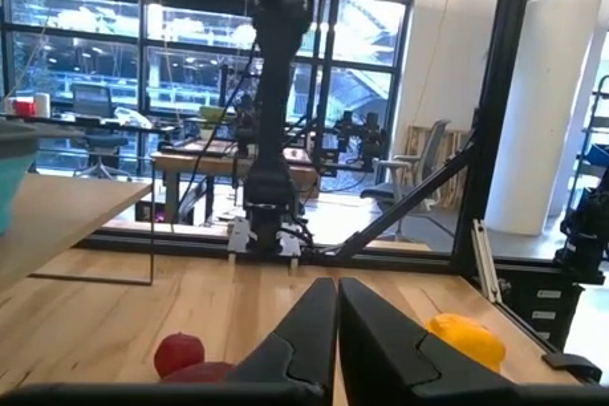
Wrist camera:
Pushing the red fruit near (181, 352) from its right side in the image, would it travel toward the edge or the middle of the photo?
Answer: the edge
Relative to the red fruit near (181, 352), is the camera's pointing error a leftward one?
Answer: no
